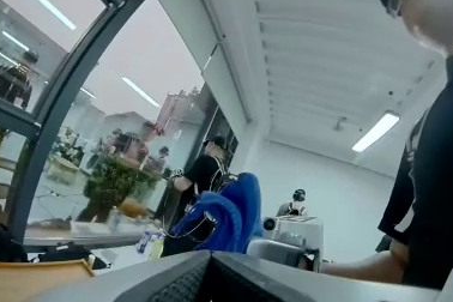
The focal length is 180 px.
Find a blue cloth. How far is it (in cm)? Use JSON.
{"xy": [235, 209], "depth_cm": 14.1}
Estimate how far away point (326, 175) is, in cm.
310.3
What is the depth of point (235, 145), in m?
2.987
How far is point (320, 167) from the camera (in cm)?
318.5
